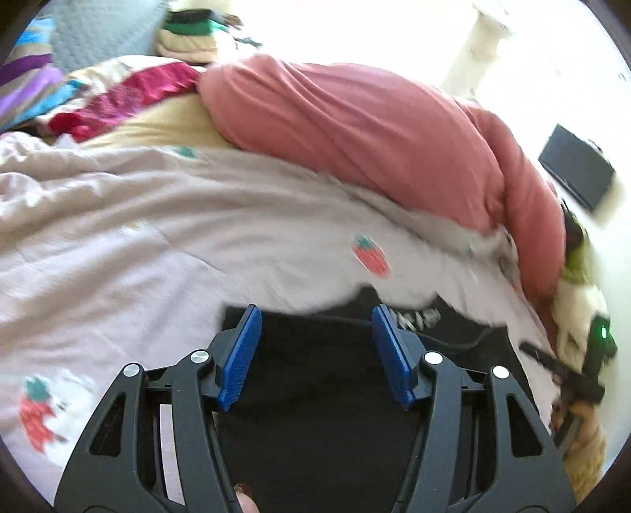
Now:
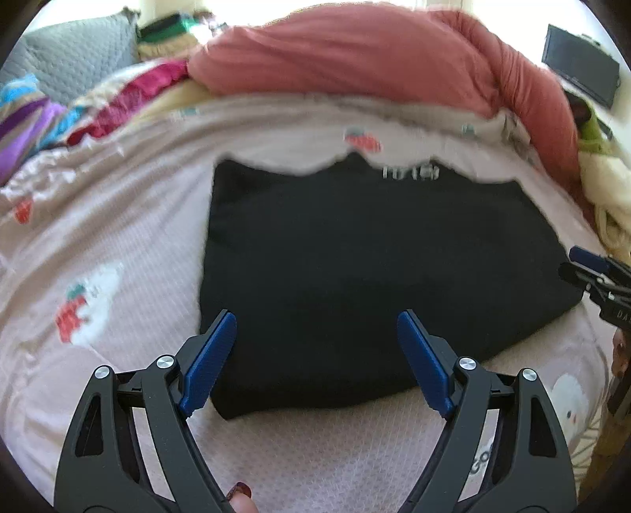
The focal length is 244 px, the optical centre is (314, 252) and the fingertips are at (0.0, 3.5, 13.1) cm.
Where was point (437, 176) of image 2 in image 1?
[438, 322]
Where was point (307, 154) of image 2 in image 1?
[315, 271]
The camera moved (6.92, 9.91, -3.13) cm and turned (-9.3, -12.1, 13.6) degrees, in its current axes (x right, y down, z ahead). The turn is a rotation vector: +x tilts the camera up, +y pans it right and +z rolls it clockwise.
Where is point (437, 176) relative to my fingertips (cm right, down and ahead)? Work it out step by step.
Match in image 1: (438, 322)
Lens distortion: large, but it mostly cancels out here
Without the rotation = (438, 322) rotated by (9.3, 12.1, -13.6) degrees = (518, 247)
Disparity in x = 518 - 437 = 81 px
Pixels from centre = 518 - 314 = 204 px
Depth = (focal length × move right - pixels from centre × move ahead) / disparity = (244 × 6.92 - 204 × (-3.13)) / 81 = (1688.48 - (-638.52)) / 81 = 2327 / 81 = 28.7 cm
Right of the camera ≈ 16.6 cm
Down from the camera ≈ -10.2 cm
Offset = (right, down, depth) - fingertips = (16.6, -10.2, 28.7) - (0.0, 3.5, 13.1) = (16.6, -13.7, 15.6) cm
Between the fingers? no
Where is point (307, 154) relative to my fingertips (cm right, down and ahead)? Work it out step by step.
Match in image 1: (315, 271)
Lens distortion: too large to triangulate
Depth ≈ 30.6 cm
Right of the camera ≈ -1.0 cm
Down from the camera ≈ -13.0 cm
Offset = (right, down, depth) - fingertips = (-1.0, -13.0, 30.6) - (0.0, 3.5, 13.1) = (-1.0, -16.5, 17.5) cm
Between the fingers? no
